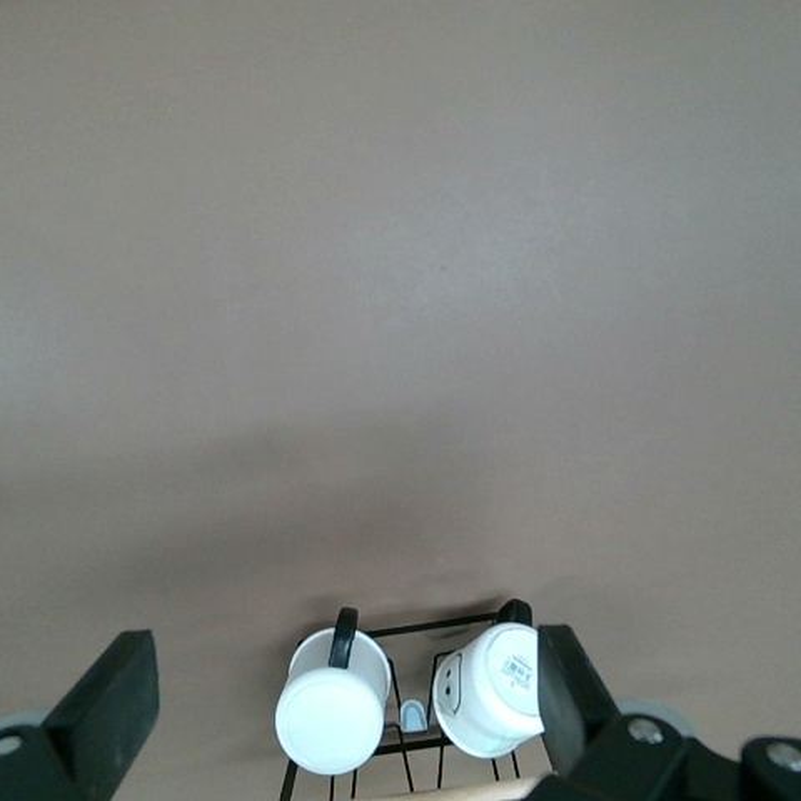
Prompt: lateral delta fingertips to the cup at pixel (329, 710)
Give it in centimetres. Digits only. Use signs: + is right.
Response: -3.6

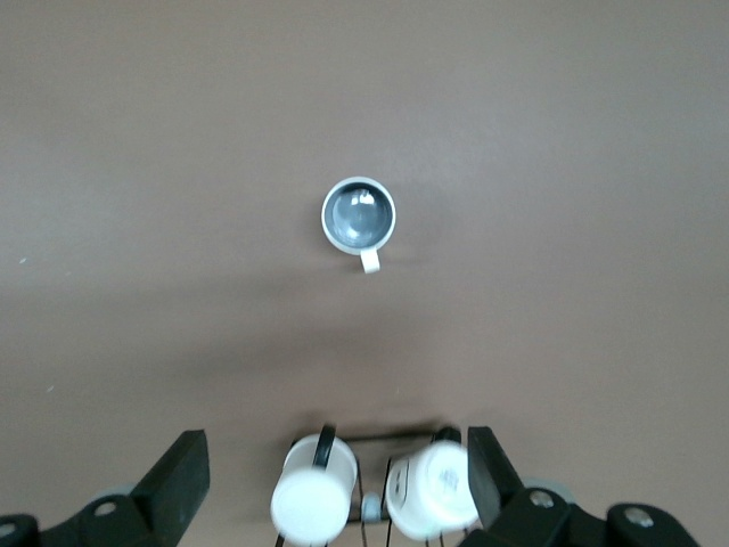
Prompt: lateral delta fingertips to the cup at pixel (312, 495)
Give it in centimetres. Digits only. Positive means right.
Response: -4.7

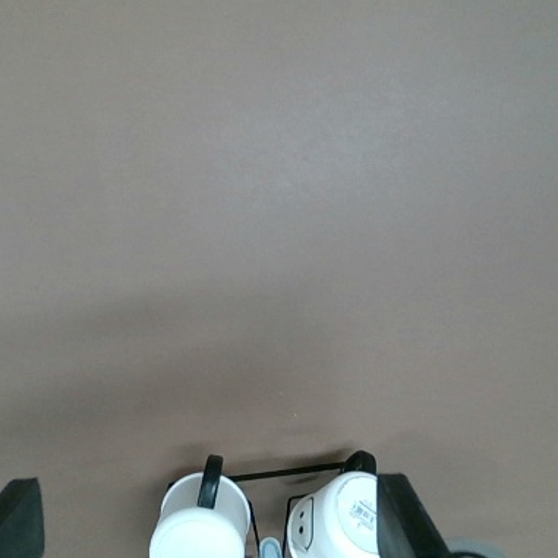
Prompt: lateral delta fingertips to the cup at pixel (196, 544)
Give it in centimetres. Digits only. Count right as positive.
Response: -3.3

